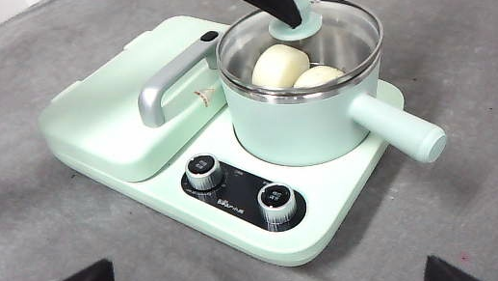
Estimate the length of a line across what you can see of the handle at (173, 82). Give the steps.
True size ≈ 12.3 cm
Endpoints: (141, 117), (218, 36)
Apparent size = √((218 - 141)² + (117 - 36)²) = 112 px
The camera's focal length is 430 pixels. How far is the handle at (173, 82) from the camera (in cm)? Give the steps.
Distance = focal length · true size / apparent size = 430 · 12.3 / 112 = 47.2 cm
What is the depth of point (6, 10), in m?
1.48
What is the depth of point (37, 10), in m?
0.89
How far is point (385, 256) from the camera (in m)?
0.41
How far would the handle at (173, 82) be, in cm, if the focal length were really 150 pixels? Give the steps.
Distance = focal length · true size / apparent size = 150 · 12.3 / 112 = 16.5 cm
